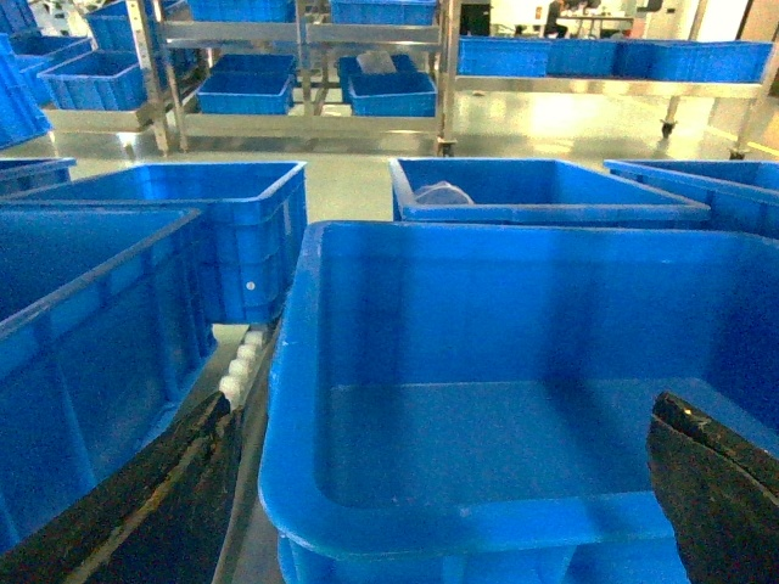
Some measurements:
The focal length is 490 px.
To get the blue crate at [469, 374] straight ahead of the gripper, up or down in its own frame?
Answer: down
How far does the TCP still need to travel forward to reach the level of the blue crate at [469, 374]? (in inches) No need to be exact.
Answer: 12 in
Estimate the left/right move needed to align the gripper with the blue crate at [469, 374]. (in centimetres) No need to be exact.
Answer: 6 cm right
